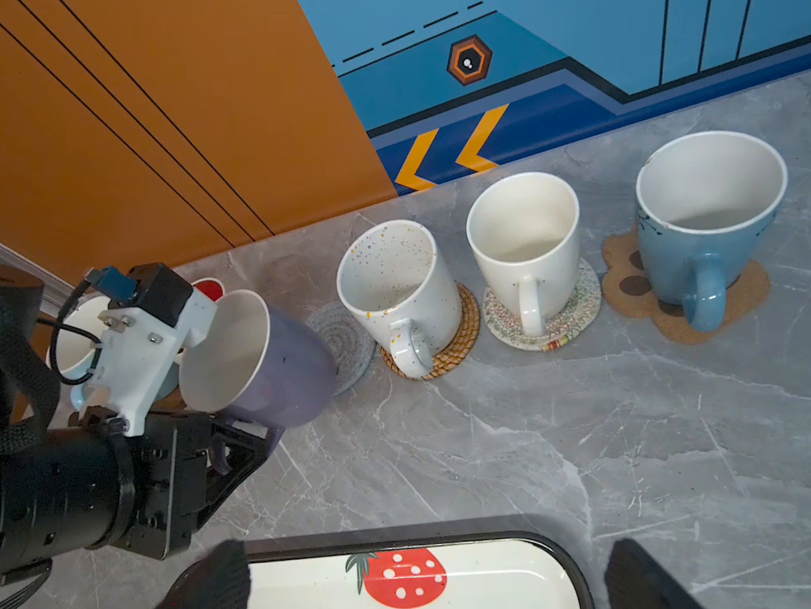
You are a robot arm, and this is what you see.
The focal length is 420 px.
the whitish coaster located at (575, 313) camera distance: 37.1 cm
longest side of the speckled cup located at (399, 282): 11.7 cm
the speckled cup located at (399, 282) grasp width: 8.0 cm
deeper of the bare grey coaster located at (351, 340) and the paw coaster located at (747, 291): The bare grey coaster
more distant: the white cup located at (523, 235) or the lavender cup located at (275, 367): The white cup
